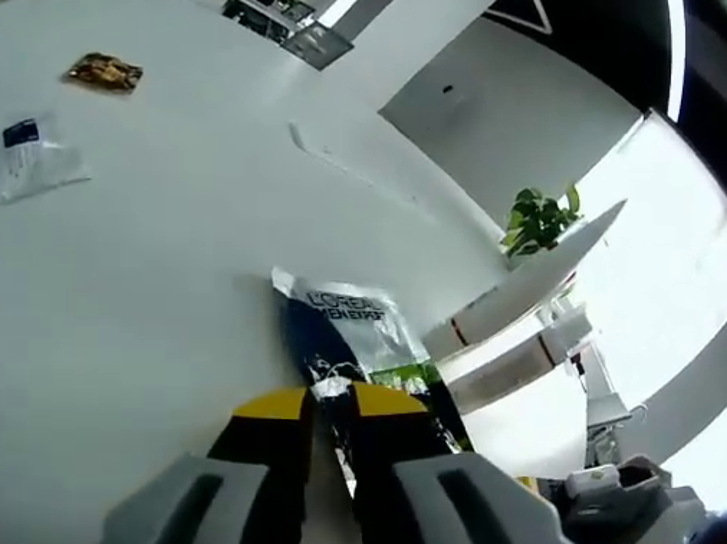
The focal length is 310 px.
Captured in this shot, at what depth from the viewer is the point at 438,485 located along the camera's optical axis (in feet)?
0.176

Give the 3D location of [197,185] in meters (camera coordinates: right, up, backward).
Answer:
(-0.096, 0.049, -0.152)

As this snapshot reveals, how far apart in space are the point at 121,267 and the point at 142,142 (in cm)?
9.2

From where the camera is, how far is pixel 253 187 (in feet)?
0.626

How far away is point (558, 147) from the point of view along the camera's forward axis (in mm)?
2101

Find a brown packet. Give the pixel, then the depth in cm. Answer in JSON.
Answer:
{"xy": [104, 73], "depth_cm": 12.3}

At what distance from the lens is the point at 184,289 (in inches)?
4.48

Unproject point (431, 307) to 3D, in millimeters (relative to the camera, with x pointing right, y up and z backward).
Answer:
(64, -34, -281)

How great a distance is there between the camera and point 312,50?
1.574 m

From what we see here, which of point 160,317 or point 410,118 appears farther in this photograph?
point 410,118

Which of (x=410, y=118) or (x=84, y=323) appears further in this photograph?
(x=410, y=118)

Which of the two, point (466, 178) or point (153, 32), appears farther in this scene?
point (466, 178)

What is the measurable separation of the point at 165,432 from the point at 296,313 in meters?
0.089

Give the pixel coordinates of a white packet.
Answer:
(26,160)

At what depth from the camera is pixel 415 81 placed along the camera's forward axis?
315.6 cm

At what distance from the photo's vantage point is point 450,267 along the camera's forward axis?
398 millimetres

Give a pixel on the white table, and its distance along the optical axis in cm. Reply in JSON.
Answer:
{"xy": [155, 276], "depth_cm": 10.6}

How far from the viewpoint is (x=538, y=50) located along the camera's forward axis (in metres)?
2.218

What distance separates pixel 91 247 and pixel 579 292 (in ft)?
8.606

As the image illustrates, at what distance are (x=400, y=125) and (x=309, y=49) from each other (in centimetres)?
182.9
